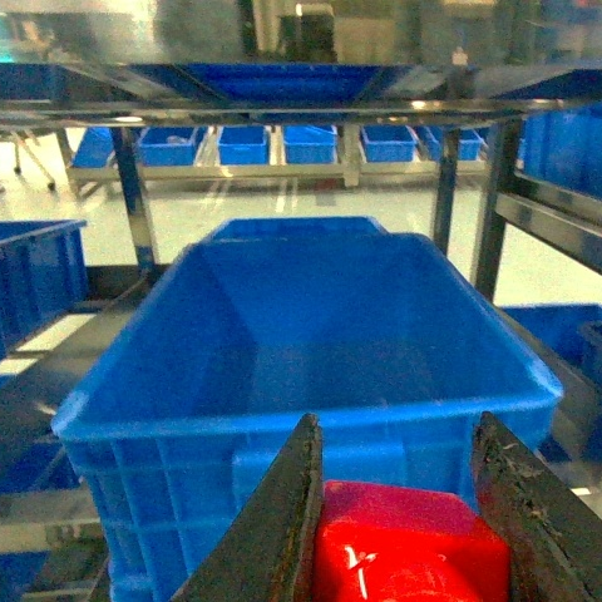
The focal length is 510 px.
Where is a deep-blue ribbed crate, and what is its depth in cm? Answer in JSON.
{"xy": [319, 364], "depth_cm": 70.5}
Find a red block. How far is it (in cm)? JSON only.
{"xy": [411, 549], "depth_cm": 7.4}
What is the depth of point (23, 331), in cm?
87.2
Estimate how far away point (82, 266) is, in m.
1.109
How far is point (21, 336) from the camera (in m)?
0.862
